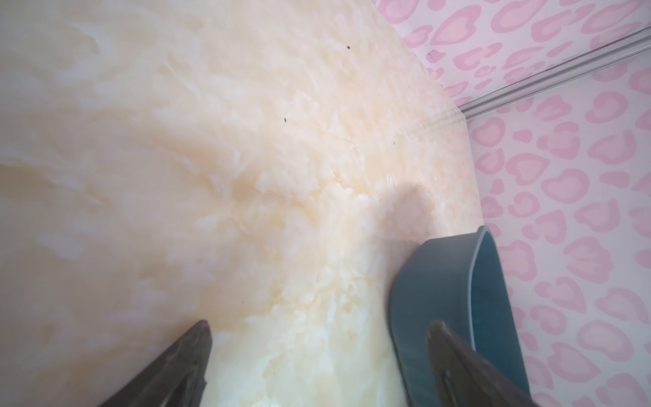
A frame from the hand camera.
Q1. How far must you still advance to be level with the teal bin near (433, 282) (m)? A rough figure will do. Leave out the unit.
A1. 0.07

Q2. aim check on the teal bin near (433, 282), tolerance 0.05 meters
Return a boolean.
A2. False

